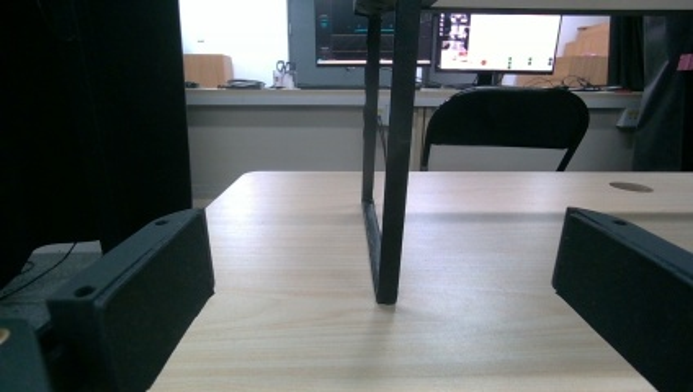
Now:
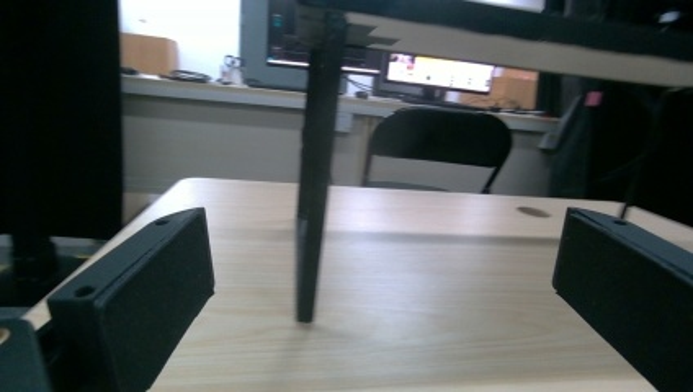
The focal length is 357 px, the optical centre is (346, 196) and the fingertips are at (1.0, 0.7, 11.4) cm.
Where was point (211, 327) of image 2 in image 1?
[287, 309]
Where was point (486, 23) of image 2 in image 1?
out of view
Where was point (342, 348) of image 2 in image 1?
[430, 331]
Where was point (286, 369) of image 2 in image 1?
[371, 354]
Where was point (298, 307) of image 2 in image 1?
[375, 289]
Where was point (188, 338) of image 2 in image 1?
[265, 322]
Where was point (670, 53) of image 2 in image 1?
out of view
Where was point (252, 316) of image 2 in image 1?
[328, 298]
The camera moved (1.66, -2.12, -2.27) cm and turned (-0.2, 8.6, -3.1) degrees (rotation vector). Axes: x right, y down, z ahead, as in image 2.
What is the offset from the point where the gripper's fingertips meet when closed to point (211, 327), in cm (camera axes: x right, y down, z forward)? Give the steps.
In image 1: (287, 309)
Lens distortion: small
With the camera's turn undone = (287, 309) rotated by (0.2, -8.6, 3.1) degrees = (224, 307)
Disparity in y = 307 − 327 = -20 px
Pixels from centre = 307 − 196 = 111 px
Depth = (focal length × move down − pixels from centre × move ahead) / disparity = (357 × (-2.12) − 111 × (-2.27)) / (-20) = (-756.84 − (-251.97)) / (-20) = -504.87 / (-20) = 25.2 cm
Right of the camera = (x − centre x) × depth / focal length = (211 − 346) × 25.2 / 357 = -9.5 cm
Down from the camera = (y − centre y) × depth / focal length = (327 − 196) × 25.2 / 357 = 9.2 cm
From the fingertips = (right, down, depth) − fingertips = (-9.5, 9.2, 25.2) − (1.0, 0.7, 11.4) = (-10.5, 8.5, 13.8) cm
Between the fingers? no
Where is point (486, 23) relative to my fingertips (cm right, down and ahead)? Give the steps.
In image 1: out of view, so can't triangulate
Depth by eye ≈ 20.5 cm
Right of the camera ≈ 8.1 cm
Down from the camera ≈ -10.1 cm
From the fingertips = (right, down, depth) − fingertips = (8.1, -10.1, 20.5) − (1.0, 0.7, 11.4) = (7.1, -10.8, 9.1) cm
Between the fingers? no
